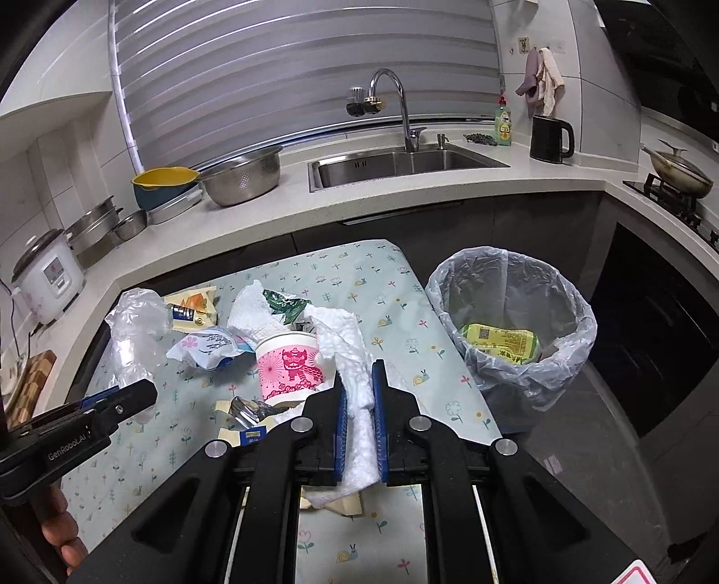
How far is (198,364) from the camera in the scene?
0.291 metres

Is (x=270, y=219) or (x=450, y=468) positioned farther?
(x=270, y=219)

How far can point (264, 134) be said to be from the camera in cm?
91.2

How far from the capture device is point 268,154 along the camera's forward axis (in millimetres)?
642

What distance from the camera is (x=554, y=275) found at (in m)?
0.380

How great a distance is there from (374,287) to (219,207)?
582 mm

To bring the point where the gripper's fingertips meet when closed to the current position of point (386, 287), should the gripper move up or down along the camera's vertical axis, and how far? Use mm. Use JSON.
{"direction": "up", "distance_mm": 58}

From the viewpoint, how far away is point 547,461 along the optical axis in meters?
0.720

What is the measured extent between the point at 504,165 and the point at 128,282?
3.564ft

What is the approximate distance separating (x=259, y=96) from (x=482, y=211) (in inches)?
36.02

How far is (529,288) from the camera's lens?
436 millimetres

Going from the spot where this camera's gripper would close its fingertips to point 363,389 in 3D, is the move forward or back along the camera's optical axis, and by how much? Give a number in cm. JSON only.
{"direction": "back", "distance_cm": 1.9}

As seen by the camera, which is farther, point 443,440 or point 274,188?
point 274,188

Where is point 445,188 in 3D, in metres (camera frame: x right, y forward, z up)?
(0.188, 0.565, 0.252)

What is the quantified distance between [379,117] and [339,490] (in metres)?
1.210

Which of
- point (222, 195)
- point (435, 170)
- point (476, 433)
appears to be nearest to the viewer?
point (476, 433)

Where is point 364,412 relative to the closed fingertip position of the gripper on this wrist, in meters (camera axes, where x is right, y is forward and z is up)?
(0.000, -0.027, -0.006)

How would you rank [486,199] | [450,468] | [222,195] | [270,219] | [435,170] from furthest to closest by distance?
[435,170] > [222,195] > [486,199] > [270,219] > [450,468]

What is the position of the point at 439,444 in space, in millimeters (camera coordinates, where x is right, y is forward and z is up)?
(21, 67, -39)

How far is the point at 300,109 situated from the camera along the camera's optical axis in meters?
0.881

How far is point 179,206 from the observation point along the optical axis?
779mm

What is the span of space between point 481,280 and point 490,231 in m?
0.285

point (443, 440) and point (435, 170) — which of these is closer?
point (443, 440)

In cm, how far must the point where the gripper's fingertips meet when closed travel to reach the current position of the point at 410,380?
17.4

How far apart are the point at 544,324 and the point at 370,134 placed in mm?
940

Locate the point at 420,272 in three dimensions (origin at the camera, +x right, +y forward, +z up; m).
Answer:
(0.155, 0.712, 0.079)

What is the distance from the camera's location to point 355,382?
11.4cm
